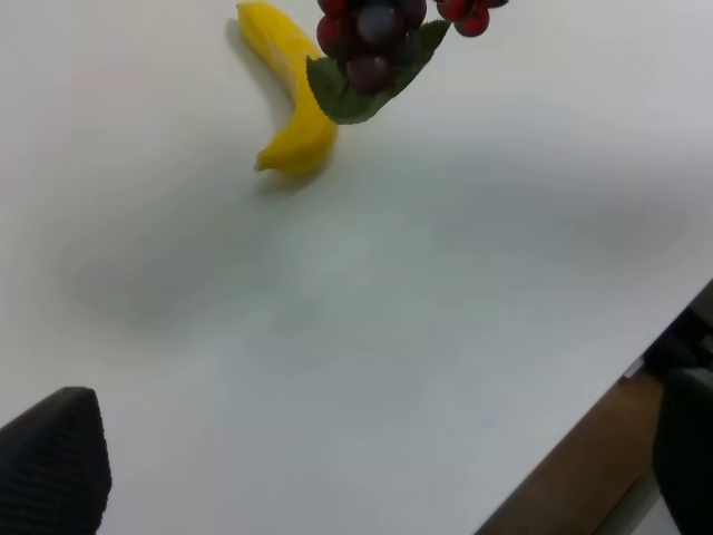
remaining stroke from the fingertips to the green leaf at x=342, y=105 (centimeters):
20.6
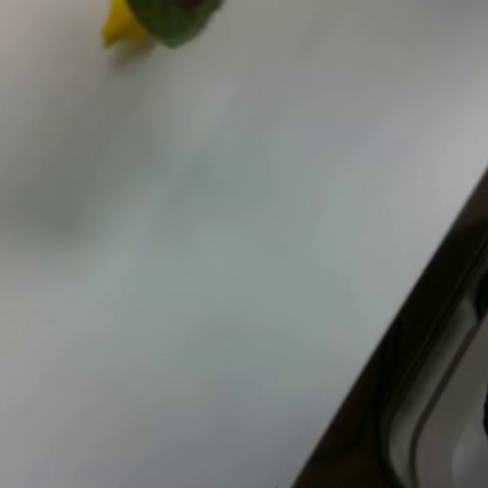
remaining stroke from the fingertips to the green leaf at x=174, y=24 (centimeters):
16.8
